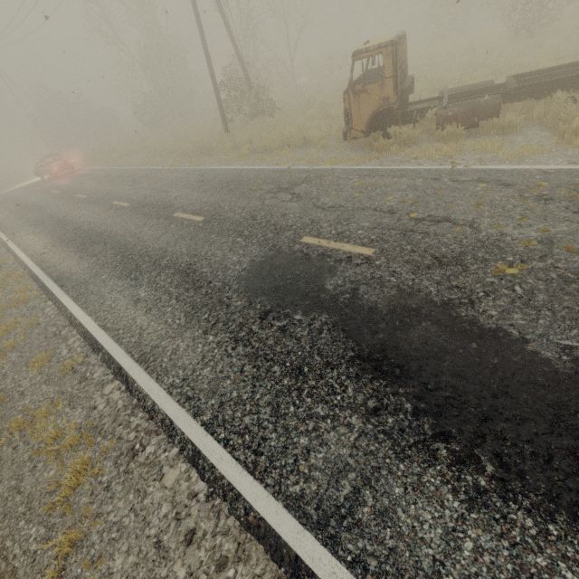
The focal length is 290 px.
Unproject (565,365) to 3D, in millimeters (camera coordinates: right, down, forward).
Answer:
(2616, 715, 2740)

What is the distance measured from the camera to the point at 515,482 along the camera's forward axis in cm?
225

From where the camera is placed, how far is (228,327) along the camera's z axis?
14.6ft

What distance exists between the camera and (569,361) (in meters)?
2.75

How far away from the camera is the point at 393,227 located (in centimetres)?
519

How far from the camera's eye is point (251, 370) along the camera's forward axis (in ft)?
12.3

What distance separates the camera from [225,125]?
1611 cm

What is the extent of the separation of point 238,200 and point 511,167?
6.42 meters

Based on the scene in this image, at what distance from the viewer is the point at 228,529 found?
268 cm

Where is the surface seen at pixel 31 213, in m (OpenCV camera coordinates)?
(-13.05, -3.82, 14.62)

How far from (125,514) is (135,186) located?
42.9 feet

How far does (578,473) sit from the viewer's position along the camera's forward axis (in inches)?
86.0

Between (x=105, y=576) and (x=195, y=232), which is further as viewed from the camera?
(x=195, y=232)

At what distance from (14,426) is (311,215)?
6.21m

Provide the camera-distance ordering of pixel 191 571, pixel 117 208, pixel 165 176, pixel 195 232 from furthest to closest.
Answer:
pixel 165 176 → pixel 117 208 → pixel 195 232 → pixel 191 571

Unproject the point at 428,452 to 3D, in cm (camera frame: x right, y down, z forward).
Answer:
(122, 144, 255)

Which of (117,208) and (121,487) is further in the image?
(117,208)

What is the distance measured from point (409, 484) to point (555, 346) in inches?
79.3

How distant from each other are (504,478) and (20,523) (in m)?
4.99

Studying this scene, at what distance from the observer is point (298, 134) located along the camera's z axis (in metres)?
11.4

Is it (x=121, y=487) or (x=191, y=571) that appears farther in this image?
(x=121, y=487)

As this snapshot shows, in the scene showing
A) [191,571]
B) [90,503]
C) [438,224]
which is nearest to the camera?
[191,571]

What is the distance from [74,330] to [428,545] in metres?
6.64
